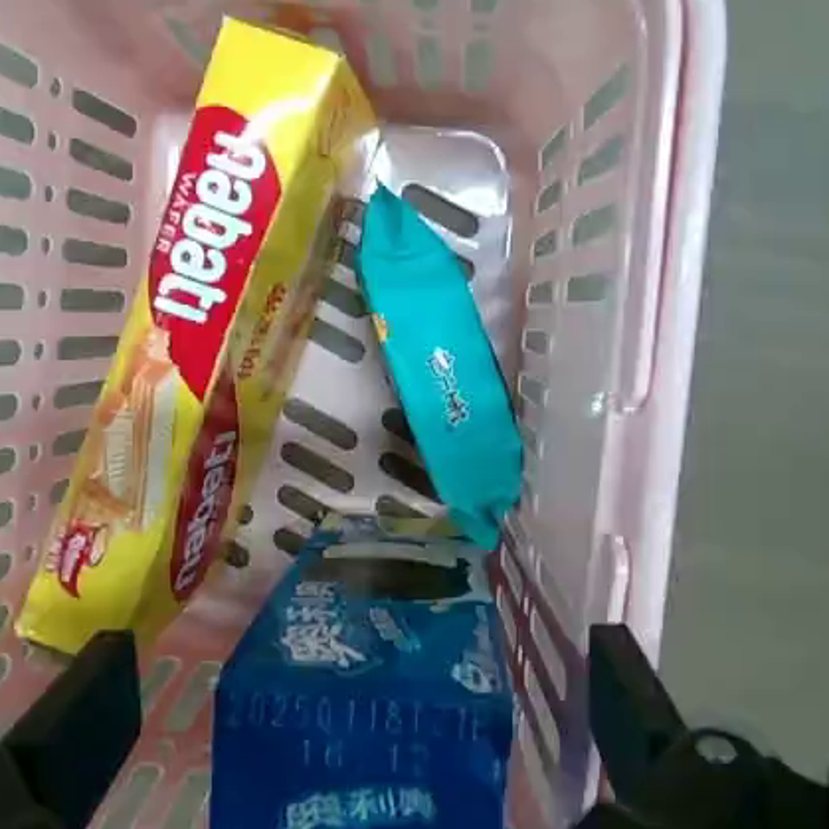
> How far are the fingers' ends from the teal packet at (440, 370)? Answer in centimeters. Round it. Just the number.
13
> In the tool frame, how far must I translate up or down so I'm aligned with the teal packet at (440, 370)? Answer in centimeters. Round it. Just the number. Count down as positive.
-4
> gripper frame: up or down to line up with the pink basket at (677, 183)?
up
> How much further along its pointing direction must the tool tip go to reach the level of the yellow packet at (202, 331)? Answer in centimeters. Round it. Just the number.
7
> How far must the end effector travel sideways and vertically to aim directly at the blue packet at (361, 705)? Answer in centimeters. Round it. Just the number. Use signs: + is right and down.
(0, 1)
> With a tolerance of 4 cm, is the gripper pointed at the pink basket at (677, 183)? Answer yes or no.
no
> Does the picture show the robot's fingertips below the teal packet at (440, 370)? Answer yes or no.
yes
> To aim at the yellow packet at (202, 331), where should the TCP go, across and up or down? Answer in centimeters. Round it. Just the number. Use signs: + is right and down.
(-5, -6)
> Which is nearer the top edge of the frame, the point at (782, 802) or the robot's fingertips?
the robot's fingertips
